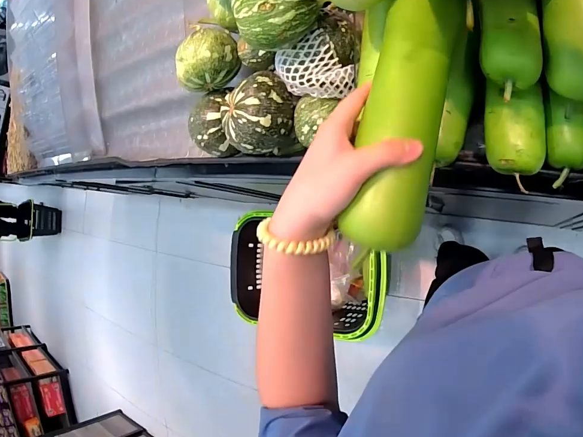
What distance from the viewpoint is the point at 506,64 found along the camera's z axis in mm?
265

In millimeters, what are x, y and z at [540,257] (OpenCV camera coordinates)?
(283, 44, 352)

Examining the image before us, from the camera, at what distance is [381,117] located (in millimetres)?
271

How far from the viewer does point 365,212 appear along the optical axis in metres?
0.264

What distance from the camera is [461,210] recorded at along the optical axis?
4.025 ft

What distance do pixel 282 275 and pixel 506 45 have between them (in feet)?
0.907

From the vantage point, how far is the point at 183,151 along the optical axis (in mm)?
728

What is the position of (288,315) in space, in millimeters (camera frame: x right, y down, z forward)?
(-5, 79, 299)

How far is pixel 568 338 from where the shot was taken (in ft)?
0.545

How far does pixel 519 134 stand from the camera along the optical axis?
0.301 m

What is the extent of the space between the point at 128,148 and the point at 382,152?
2.582 feet

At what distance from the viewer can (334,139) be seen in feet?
0.885

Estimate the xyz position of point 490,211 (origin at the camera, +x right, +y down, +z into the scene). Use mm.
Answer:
(697, -30, 1170)

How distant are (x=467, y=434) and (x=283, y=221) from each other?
194 millimetres

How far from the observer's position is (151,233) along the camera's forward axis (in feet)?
7.261
